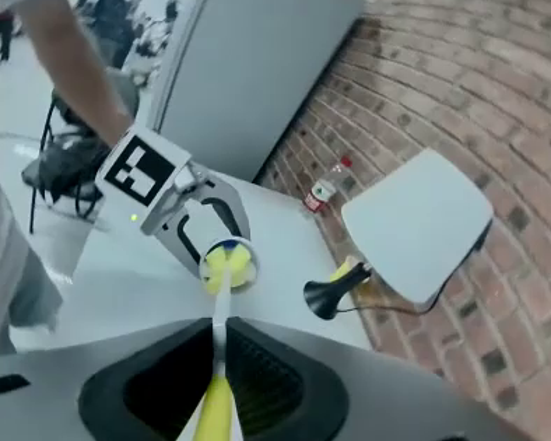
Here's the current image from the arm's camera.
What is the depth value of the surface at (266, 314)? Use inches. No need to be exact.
15 inches
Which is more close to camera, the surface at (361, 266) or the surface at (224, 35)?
the surface at (361, 266)
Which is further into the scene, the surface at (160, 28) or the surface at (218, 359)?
the surface at (160, 28)
